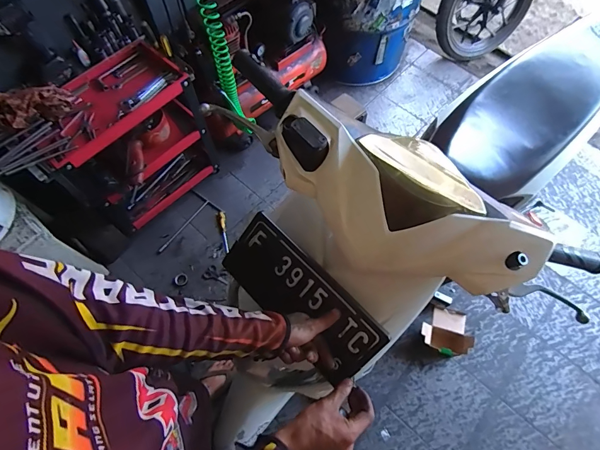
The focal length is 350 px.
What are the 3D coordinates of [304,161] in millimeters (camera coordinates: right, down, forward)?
(6, -86, 477)

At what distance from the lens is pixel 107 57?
1.15 meters

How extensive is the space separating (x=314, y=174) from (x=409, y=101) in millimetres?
1560

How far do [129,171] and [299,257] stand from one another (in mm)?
905

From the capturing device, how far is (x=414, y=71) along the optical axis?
1.91 metres

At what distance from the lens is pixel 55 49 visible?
3.646ft

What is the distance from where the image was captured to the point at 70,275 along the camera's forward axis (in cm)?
38.8

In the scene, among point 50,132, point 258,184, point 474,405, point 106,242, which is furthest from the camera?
point 258,184

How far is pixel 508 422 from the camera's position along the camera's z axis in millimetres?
1232

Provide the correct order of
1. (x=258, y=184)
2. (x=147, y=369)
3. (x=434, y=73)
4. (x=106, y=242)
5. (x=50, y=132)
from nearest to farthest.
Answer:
1. (x=147, y=369)
2. (x=50, y=132)
3. (x=106, y=242)
4. (x=258, y=184)
5. (x=434, y=73)

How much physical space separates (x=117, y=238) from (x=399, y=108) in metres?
1.45

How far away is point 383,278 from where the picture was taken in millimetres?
535

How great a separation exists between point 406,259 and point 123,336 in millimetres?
364

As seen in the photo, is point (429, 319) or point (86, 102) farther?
point (429, 319)

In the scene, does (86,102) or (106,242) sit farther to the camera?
(106,242)

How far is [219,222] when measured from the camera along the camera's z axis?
150.6 centimetres

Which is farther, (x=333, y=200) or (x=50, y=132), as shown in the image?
(x=50, y=132)

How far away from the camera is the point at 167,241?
1.47m

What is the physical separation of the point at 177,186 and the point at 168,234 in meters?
0.21

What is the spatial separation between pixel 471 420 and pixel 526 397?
0.23m

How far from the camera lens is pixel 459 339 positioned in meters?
1.25

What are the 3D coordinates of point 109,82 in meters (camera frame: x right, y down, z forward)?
(-0.624, -0.468, 1.156)

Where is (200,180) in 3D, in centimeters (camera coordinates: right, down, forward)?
(-43.3, -19.3, 152.8)
